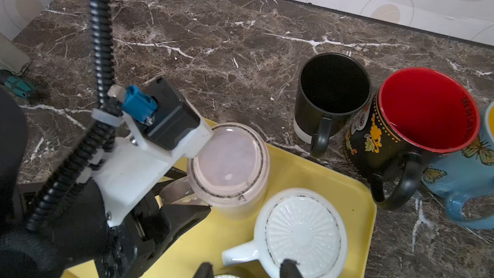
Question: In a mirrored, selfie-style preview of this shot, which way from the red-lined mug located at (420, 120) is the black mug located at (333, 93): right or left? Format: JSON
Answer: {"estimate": "right"}

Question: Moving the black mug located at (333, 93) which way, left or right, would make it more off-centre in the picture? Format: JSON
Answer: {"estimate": "right"}

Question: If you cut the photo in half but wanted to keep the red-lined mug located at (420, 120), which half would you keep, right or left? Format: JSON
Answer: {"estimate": "right"}

